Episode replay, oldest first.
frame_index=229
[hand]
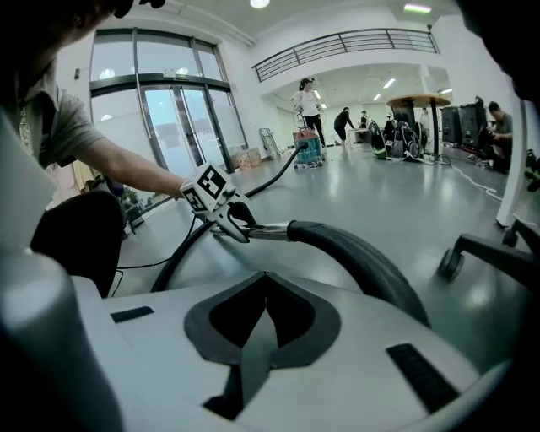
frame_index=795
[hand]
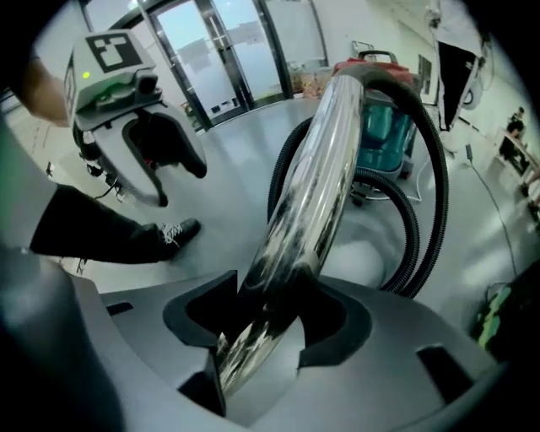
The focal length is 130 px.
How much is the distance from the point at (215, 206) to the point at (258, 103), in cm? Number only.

231

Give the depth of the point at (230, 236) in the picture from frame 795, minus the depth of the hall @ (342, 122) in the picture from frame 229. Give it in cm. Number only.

-241

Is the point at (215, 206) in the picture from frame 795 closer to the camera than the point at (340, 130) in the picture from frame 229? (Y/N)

Y

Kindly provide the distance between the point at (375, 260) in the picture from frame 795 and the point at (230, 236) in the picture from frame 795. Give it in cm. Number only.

50

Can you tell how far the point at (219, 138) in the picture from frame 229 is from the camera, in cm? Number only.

295

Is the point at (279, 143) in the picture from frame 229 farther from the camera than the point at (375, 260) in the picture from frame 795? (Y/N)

Y

